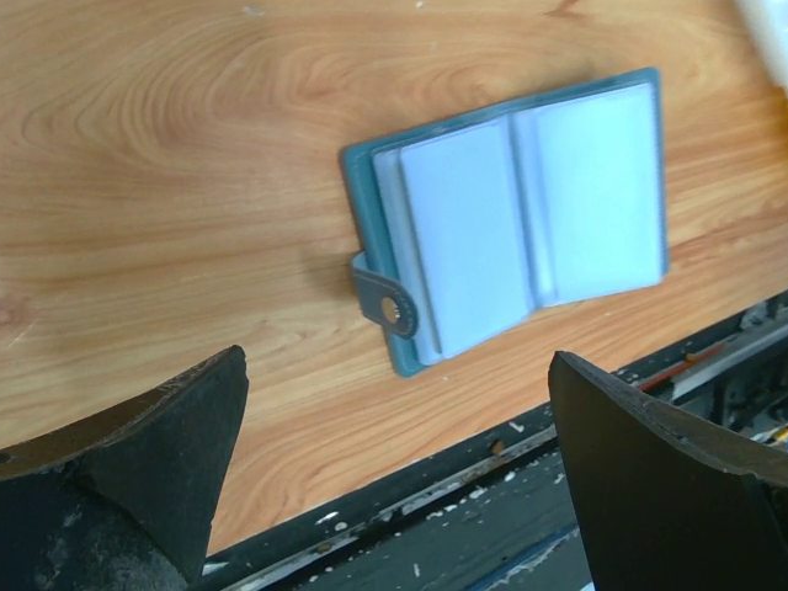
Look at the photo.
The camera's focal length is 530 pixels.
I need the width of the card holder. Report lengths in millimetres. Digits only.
99

